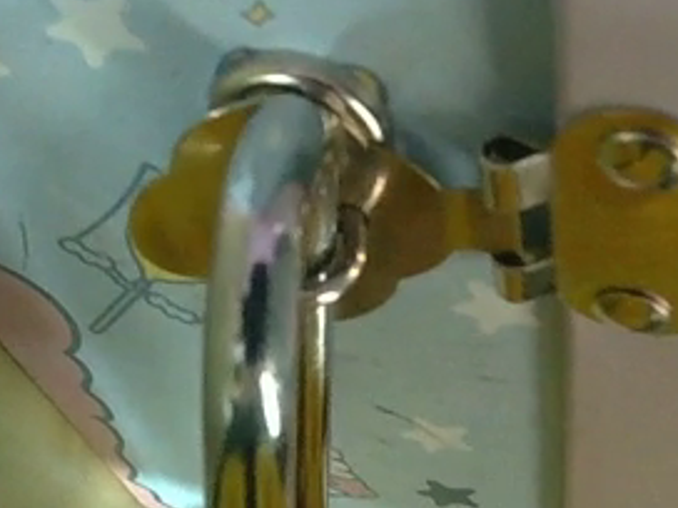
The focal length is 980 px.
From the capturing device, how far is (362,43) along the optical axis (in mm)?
60

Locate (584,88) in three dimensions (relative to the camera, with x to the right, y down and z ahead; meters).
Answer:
(0.014, -0.009, 0.055)

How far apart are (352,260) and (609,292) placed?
0.017m

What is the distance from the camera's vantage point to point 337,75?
61 millimetres

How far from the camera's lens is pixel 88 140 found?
7.3cm

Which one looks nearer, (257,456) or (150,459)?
(257,456)

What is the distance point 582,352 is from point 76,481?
0.072 m

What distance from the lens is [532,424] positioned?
0.092 m

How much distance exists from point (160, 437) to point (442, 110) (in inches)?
2.66

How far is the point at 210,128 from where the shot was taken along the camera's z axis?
0.062 meters

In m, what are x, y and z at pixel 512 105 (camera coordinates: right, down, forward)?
(0.011, -0.009, 0.061)

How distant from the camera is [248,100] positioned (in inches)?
2.45

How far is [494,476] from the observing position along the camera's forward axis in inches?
4.02

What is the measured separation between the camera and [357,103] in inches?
2.42

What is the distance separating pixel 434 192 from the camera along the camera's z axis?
6.5cm

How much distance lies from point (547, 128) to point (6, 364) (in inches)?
2.69

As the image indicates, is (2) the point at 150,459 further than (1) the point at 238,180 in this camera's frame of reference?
Yes

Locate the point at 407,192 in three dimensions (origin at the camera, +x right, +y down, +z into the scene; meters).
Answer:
(0.004, -0.004, 0.065)
